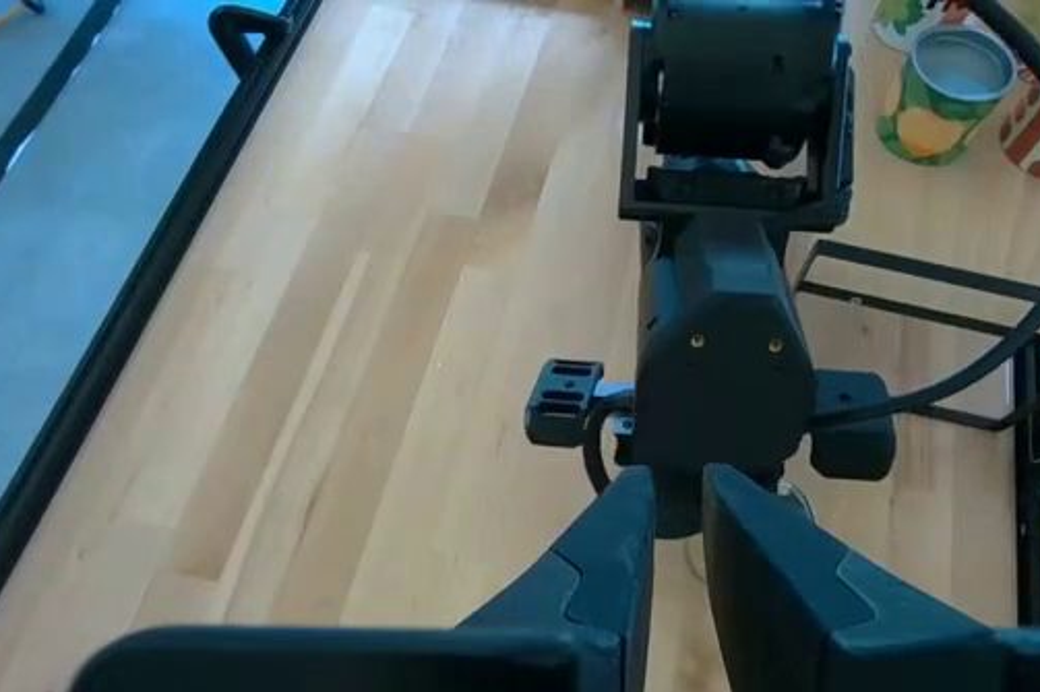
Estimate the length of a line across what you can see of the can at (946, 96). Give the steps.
Actual span ≈ 5.8 cm
Endpoints: (904, 65), (979, 121)
Span in the image = √((979 − 904)² + (121 − 65)²) = 94 px
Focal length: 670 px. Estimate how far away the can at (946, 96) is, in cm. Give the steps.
Distance from the camera = focal length × actual span / span in the image = 670 × 5.8 / 94 = 41.3 cm
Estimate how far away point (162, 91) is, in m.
1.763
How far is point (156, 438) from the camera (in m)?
0.516
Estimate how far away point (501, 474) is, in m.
0.512
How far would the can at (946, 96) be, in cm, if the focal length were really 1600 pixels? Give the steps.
Distance from the camera = focal length × actual span / span in the image = 1600 × 5.8 / 94 = 98.7 cm
